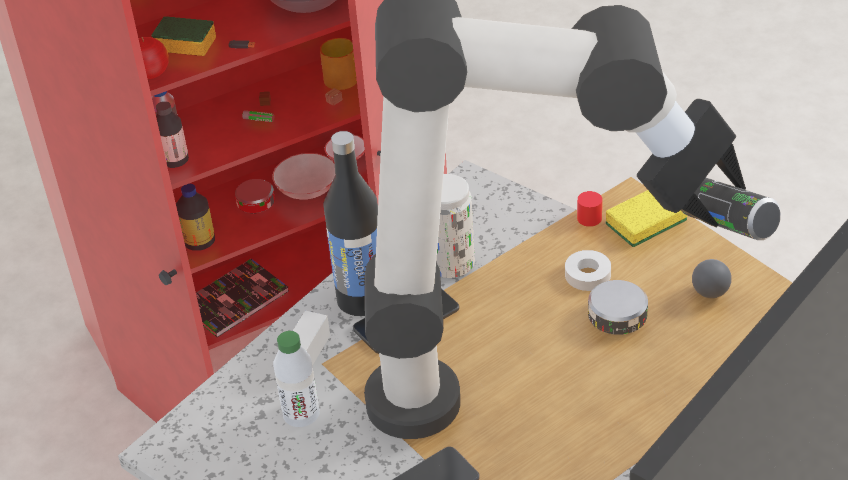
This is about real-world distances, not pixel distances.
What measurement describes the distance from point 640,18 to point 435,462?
2.134 ft

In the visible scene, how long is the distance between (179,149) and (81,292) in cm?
44.1

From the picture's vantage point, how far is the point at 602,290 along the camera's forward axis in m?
2.16

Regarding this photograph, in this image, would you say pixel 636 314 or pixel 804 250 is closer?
pixel 636 314

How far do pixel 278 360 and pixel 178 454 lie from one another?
0.640 feet

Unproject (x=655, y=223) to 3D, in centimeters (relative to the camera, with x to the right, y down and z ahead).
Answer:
(35.0, -2.5, 227.3)

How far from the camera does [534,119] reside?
3894 millimetres

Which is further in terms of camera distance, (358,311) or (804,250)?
(804,250)

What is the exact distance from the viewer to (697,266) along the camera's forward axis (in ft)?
7.12

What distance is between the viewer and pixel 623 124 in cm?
168.6

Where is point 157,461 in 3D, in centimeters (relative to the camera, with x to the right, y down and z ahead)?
(-35.8, 29.8, 201.8)

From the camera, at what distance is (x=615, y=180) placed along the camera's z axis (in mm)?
3691

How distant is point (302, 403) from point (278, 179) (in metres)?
1.38

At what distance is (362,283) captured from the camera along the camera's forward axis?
85.00 inches

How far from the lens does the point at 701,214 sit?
1.81 meters

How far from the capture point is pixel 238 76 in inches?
127.43
